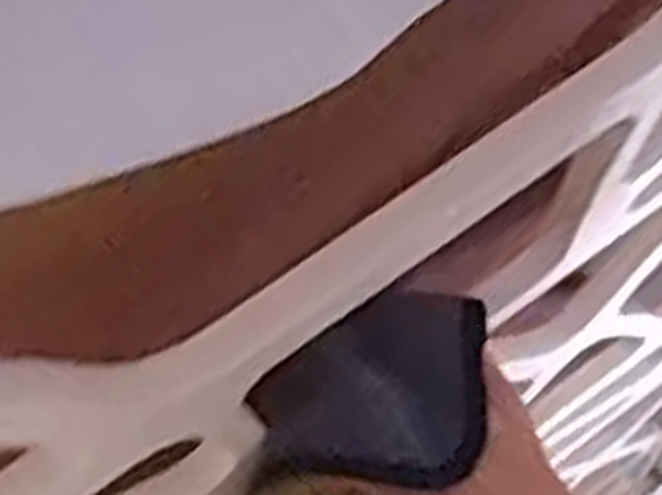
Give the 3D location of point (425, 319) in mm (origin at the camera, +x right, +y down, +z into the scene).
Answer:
(37, 28, 539)

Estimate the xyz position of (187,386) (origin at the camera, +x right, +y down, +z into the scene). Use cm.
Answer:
(-4.5, 4.3, 42.8)

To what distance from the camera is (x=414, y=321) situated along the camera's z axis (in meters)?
0.536

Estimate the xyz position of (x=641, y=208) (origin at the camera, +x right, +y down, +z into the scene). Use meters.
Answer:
(0.136, -0.017, 0.607)

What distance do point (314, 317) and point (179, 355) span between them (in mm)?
50

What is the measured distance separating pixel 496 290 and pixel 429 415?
0.091m

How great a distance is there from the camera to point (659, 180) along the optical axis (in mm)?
598

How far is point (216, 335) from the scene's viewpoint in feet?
1.413

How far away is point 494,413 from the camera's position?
527 millimetres

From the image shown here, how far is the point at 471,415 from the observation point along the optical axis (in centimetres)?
51.8

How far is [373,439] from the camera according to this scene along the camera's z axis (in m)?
0.497

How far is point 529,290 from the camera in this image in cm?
59.0

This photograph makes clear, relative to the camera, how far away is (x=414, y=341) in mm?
530

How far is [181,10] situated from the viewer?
11.95 inches
